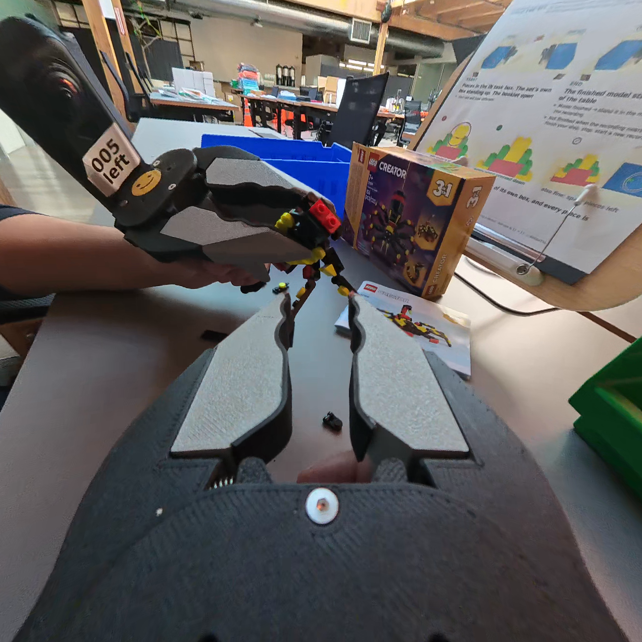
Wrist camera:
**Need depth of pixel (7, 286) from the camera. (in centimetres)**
That's 26.5 centimetres.

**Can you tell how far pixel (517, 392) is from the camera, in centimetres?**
I'd say 24.1 centimetres.

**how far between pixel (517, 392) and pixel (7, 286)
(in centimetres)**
49.5 centimetres or so.

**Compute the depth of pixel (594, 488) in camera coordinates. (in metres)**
0.183 metres or so.

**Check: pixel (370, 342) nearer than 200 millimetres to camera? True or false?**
True.

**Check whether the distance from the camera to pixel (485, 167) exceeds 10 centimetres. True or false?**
True.

